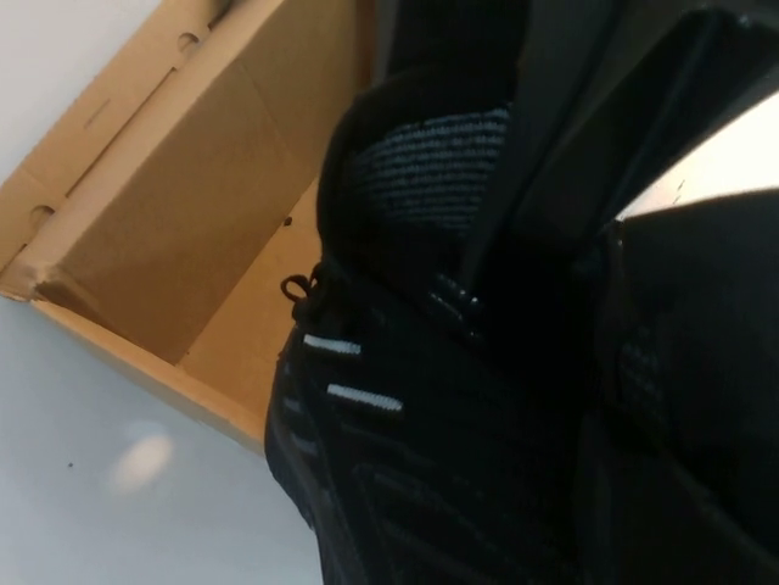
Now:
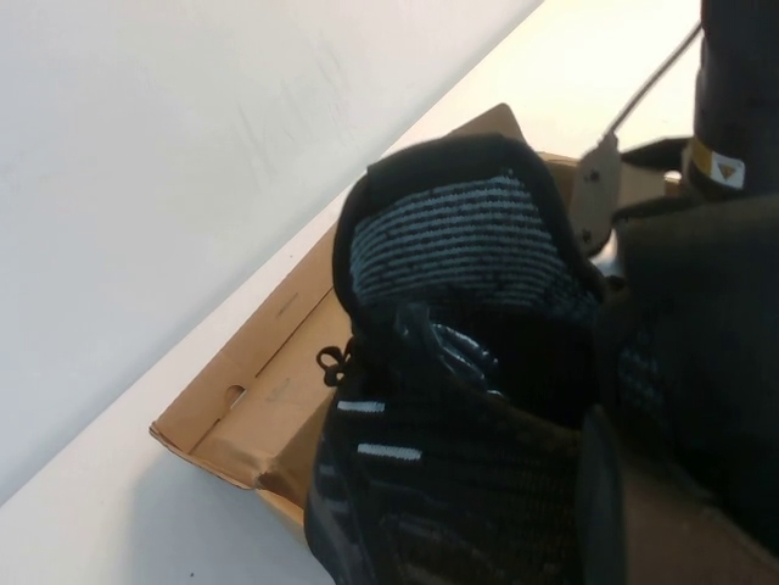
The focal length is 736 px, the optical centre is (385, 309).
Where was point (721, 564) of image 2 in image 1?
on the gripper
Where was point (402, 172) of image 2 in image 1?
moved
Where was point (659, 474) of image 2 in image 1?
on the gripper
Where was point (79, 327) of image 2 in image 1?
out of view
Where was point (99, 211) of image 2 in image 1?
out of view
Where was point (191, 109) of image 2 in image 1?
out of view
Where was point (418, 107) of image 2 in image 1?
out of view
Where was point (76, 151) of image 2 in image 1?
out of view
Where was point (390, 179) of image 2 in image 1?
moved
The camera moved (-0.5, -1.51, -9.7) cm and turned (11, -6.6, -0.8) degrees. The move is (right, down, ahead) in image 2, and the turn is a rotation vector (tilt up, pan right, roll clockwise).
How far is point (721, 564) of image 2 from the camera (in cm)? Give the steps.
In image 1: it moves with the camera, so can't triangulate
Estimated depth ~ 6.7 cm
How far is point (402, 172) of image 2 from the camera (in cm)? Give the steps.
In image 1: it moved, so can't triangulate
Estimated depth ~ 16.0 cm
